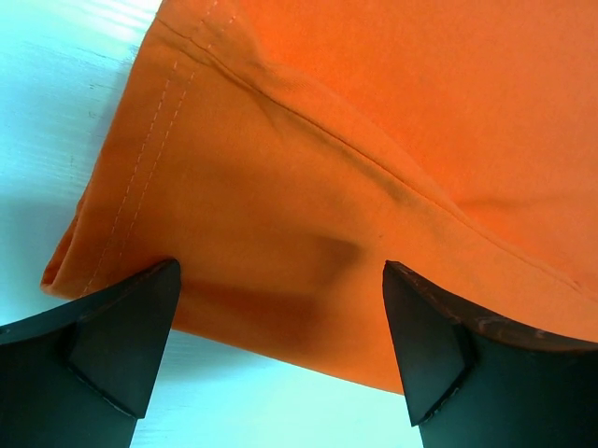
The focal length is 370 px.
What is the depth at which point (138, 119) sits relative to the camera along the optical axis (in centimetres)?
12.3

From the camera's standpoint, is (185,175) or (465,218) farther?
(465,218)

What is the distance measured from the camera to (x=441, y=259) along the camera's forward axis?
18.9cm

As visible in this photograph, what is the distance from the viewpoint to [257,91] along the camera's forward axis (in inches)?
5.23

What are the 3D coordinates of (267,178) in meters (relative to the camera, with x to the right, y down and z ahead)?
(-0.009, -0.019, 0.144)

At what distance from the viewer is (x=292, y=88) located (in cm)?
13.5

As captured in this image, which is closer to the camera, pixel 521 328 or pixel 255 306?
pixel 521 328

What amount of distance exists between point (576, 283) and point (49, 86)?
0.30 metres

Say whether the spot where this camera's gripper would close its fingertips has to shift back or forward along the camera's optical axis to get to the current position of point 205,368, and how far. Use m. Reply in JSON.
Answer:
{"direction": "forward", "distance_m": 0.025}

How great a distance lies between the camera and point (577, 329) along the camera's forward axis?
245mm

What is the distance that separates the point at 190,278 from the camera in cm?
14.8

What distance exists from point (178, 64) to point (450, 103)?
11.8 centimetres

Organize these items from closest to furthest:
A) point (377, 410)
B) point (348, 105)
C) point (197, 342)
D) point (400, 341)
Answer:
1. point (400, 341)
2. point (348, 105)
3. point (197, 342)
4. point (377, 410)

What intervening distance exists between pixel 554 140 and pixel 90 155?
0.718 ft

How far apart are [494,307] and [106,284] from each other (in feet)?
0.69

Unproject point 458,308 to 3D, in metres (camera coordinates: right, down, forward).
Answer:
(0.043, 0.021, 0.093)

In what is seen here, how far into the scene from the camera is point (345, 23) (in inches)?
5.39

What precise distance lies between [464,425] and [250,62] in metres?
0.12

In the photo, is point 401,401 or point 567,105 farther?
point 401,401

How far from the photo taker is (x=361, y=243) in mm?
169

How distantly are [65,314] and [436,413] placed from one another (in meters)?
0.10

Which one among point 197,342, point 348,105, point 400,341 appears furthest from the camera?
point 197,342

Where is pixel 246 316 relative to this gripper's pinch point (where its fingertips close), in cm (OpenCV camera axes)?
(-1.5, 2.3, 1.4)

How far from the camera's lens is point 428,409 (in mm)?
99

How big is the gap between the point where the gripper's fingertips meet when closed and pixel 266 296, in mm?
21

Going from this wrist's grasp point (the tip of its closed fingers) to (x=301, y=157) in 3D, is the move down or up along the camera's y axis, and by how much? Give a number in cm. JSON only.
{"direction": "up", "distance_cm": 4.5}

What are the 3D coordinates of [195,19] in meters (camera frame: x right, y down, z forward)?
(-0.031, -0.067, 0.117)
